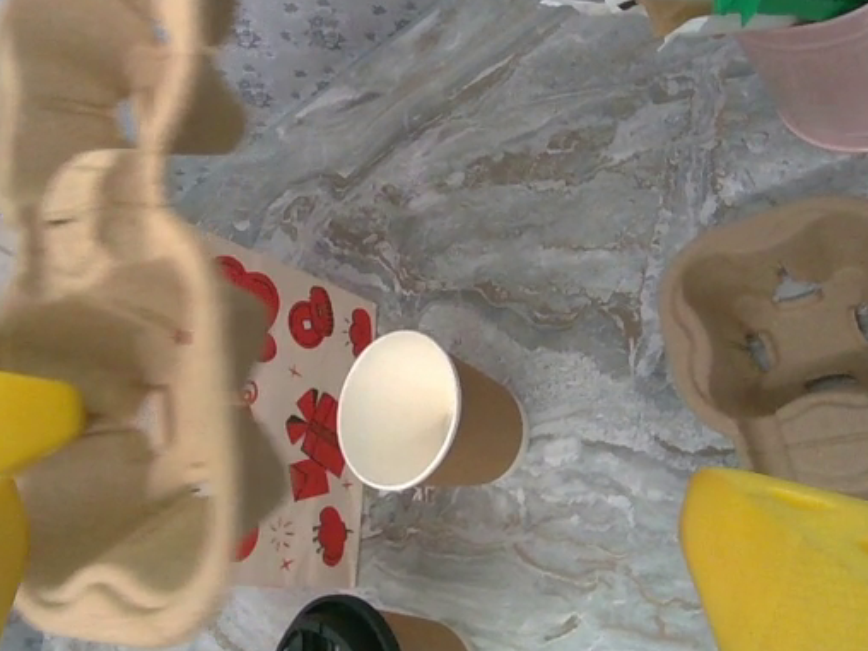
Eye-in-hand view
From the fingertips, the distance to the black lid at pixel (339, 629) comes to 10.9 in.
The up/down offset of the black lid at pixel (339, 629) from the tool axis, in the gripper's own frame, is 9.2 in down.
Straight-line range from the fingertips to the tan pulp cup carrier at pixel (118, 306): 4.4 in.
